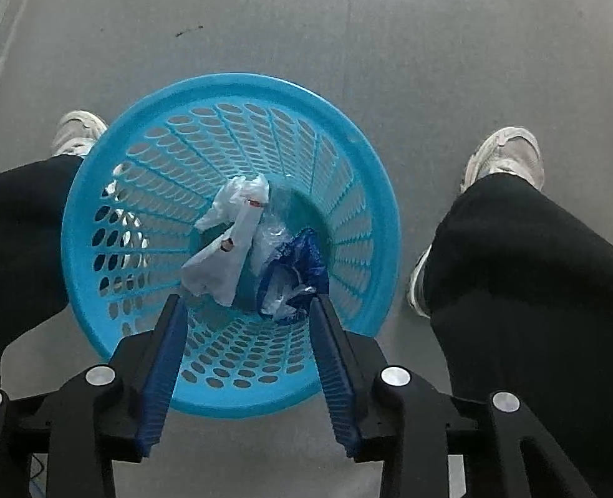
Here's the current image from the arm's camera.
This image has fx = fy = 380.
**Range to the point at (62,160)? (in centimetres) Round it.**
37 centimetres

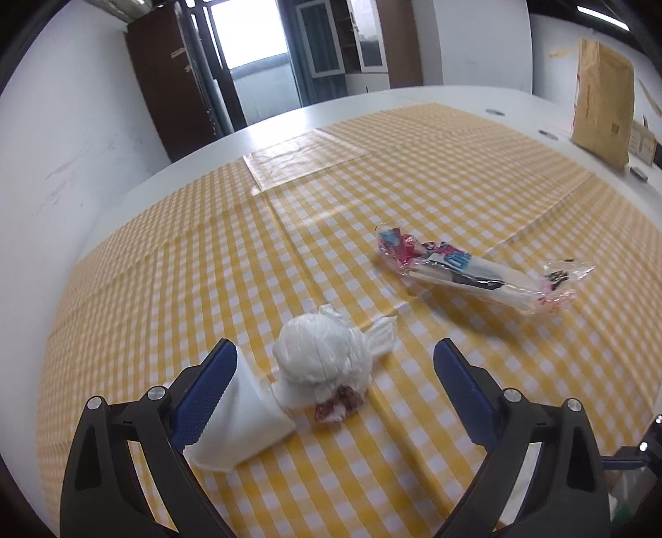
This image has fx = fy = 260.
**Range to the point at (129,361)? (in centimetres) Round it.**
20 centimetres

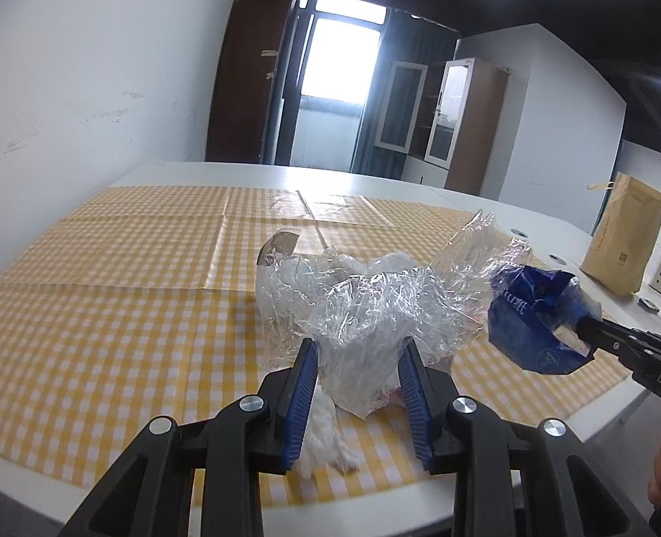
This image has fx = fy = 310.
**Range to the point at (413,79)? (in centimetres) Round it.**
286 centimetres

